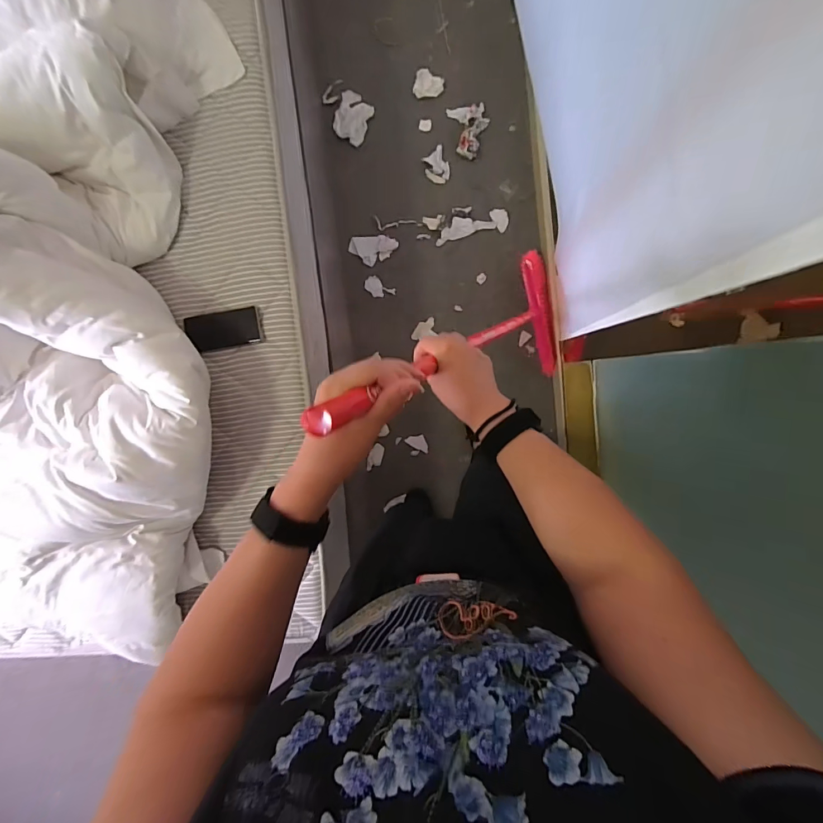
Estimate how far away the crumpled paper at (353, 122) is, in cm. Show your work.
Edge pixels: (359, 94), (342, 139)
Physical size ≈ 13.6 cm
Apparent size = √((359 - 342)² + (139 - 94)²) = 48 px
Focal length ≈ 420 px
Depth = focal length · physical size / apparent size = 420 · 13.6 / 48 = 119.0 cm
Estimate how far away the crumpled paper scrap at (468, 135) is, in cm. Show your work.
Edge pixels: (461, 106), (475, 159)
Physical size ≈ 14.7 cm
Apparent size = √((475 - 461)² + (159 - 106)²) = 55 px
Depth = focal length · physical size / apparent size = 420 · 14.7 / 55 = 112.3 cm
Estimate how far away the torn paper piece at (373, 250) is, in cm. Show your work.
Edge pixels: (348, 249), (398, 245)
Physical size ≈ 14.7 cm
Apparent size = √((398 - 348)² + (249 - 245)²) = 50 px
Depth = focal length · physical size / apparent size = 420 · 14.7 / 50 = 123.5 cm
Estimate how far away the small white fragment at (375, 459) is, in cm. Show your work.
Edge pixels: (379, 443), (368, 471)
Physical size ≈ 9.2 cm
Apparent size = √((379 - 368)² + (471 - 443)²) = 30 px
Depth = focal length · physical size / apparent size = 420 · 9.2 / 30 = 128.8 cm
